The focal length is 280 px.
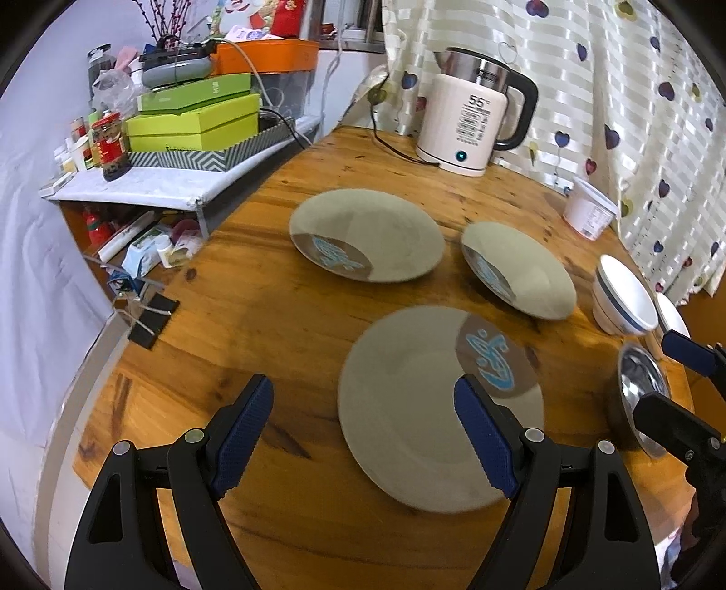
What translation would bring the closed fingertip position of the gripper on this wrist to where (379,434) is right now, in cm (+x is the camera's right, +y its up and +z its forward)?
(1.1, -4.2, 2.2)

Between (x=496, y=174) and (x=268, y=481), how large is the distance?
63.0 centimetres

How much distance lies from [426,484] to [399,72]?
0.709 metres

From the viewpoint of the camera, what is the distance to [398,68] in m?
0.454

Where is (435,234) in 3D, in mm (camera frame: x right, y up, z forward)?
(76, 70, 270)

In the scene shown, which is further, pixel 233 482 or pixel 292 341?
pixel 292 341

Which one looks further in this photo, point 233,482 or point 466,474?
point 466,474

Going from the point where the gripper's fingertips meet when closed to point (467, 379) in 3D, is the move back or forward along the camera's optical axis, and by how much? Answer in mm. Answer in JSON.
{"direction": "back", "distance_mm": 24}

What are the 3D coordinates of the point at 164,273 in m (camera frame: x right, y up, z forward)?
(-0.482, 0.073, 0.557)

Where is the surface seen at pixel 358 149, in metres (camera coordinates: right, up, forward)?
(-0.005, 0.284, 0.457)

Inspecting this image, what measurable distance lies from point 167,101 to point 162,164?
0.420 feet

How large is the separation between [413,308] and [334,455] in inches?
4.72

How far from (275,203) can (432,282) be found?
20.3cm

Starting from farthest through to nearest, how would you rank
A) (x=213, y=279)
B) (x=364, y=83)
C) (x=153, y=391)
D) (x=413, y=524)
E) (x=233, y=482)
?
(x=364, y=83)
(x=213, y=279)
(x=153, y=391)
(x=413, y=524)
(x=233, y=482)

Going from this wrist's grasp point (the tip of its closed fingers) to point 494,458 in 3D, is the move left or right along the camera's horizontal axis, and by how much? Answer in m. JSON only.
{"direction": "right", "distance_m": 0.043}

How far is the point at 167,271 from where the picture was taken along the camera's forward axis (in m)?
0.563

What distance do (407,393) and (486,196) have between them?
37.4 cm

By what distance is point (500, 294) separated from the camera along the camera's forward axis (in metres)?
0.223

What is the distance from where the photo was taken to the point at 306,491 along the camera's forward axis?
132 millimetres

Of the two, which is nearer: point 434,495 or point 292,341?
point 434,495

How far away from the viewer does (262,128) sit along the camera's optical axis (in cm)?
44.5

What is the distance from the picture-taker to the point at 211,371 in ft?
0.557

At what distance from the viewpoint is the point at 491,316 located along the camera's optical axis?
234mm

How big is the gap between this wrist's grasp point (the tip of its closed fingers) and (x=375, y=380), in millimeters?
47

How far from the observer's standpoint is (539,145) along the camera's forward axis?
1.696 feet

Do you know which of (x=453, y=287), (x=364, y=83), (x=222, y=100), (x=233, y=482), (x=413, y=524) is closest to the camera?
(x=233, y=482)

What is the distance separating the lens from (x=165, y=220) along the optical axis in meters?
0.615
